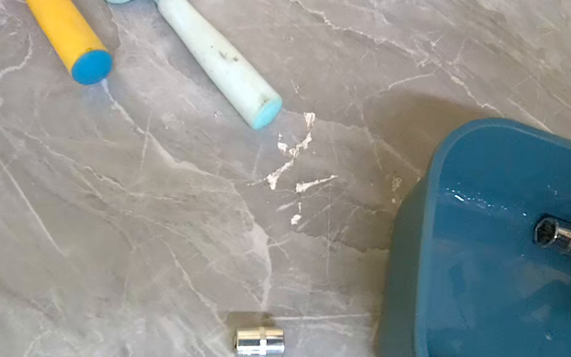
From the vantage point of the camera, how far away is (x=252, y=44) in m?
0.296

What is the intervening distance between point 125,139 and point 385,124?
0.171 m

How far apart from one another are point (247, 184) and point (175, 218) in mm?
47

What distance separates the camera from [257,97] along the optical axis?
9.91 inches

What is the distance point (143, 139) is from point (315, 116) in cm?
11.2

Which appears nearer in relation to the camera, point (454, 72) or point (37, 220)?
point (37, 220)

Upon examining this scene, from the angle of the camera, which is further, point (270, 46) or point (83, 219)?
point (270, 46)

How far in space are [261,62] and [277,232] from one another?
0.113 metres

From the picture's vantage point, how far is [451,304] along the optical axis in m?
0.251

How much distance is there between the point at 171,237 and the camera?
23.0 centimetres

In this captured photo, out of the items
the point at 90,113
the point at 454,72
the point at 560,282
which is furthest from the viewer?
the point at 454,72

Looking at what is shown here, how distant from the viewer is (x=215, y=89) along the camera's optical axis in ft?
0.899

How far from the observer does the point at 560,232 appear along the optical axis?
0.272 metres

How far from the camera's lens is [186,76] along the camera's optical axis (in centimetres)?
27.3

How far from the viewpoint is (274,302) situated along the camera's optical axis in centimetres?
22.9

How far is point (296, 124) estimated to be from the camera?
0.279 m

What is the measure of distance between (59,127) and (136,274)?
0.306 ft

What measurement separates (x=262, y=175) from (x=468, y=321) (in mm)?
148

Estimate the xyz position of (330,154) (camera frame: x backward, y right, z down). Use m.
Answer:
(-0.276, 0.028, -0.014)

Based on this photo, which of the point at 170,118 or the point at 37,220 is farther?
the point at 170,118

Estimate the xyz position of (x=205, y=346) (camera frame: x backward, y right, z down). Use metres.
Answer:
(-0.212, -0.042, 0.082)

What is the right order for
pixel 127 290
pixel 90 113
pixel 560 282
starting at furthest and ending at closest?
pixel 560 282
pixel 90 113
pixel 127 290

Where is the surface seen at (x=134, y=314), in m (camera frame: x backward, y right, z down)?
(-0.209, -0.078, 0.066)
